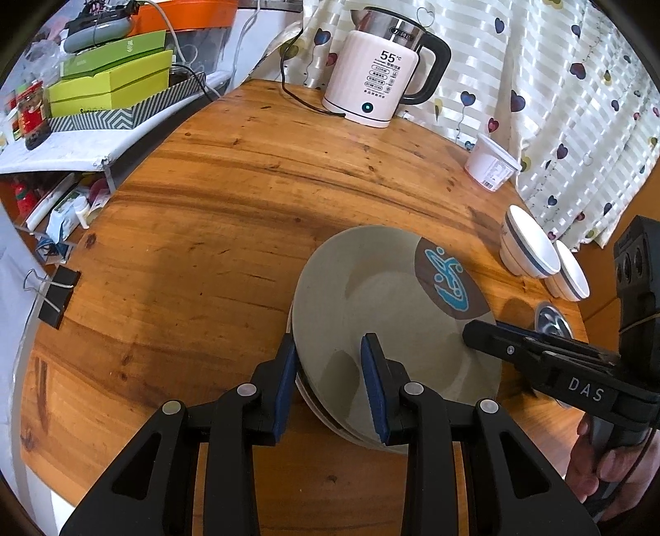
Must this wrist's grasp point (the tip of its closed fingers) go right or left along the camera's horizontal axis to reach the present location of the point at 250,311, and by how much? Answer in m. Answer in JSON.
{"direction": "left", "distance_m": 0.051}

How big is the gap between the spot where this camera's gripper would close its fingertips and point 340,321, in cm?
1.3

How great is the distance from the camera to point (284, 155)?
0.893ft

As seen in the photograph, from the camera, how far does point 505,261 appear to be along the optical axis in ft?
0.924

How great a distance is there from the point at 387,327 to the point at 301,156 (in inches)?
9.07

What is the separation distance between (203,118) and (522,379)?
0.525 meters

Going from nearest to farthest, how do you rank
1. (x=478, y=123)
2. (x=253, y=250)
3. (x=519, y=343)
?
1. (x=519, y=343)
2. (x=253, y=250)
3. (x=478, y=123)

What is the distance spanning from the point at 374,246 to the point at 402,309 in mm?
46

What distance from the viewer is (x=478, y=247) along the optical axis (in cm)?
28.9

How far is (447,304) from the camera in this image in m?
0.168

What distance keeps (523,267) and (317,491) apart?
0.318 metres

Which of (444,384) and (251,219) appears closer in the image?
(444,384)

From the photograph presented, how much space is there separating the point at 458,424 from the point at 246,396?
0.228 ft

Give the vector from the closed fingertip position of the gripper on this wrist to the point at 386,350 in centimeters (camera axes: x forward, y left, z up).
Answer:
(0.9, -3.4, -0.8)

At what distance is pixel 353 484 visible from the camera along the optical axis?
0.115m

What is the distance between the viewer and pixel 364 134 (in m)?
0.377

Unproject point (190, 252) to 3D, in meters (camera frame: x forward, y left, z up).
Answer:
(0.171, 0.103, 0.018)

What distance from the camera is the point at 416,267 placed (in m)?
0.175

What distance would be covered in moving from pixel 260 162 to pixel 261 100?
22.9cm

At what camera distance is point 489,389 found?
13.1cm

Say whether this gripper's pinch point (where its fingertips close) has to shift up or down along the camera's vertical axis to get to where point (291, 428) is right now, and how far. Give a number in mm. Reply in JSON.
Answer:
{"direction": "down", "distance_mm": 53}

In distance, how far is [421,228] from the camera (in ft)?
0.874

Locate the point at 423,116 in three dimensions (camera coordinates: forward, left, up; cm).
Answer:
(52.9, -24.9, 41.6)

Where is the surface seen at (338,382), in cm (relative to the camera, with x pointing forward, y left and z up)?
(11.2, -0.5, -5.0)

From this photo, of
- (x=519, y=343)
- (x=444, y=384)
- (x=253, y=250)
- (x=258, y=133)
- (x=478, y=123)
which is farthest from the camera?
(x=478, y=123)

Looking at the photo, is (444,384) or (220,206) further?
(220,206)
